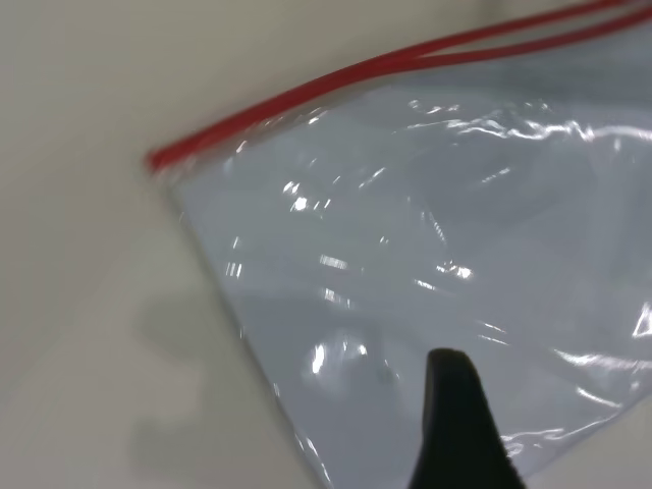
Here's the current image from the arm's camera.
What is the distance between the camera and the point at <417, 423>?
1) 1303 mm 2) 312 mm 3) 638 mm
Answer:
2
Less than 500 mm between the lens and the point at <586, 415>?
1) No 2) Yes
Answer:
2
Let me know whether the point at <218, 335> is farther from the camera than 600 mm.
1) Yes 2) No
Answer:
2
What is the distance between the camera and the point at <377, 184>?
1) 152 mm 2) 326 mm
Answer:
2
What depth does the camera see the point at <545, 183> at?
1) 107 mm 2) 191 mm 3) 340 mm
Answer:
3
The point at <405, 417> is how far from the point at <377, 184>?
1) 119 mm 2) 75 mm
Answer:
1
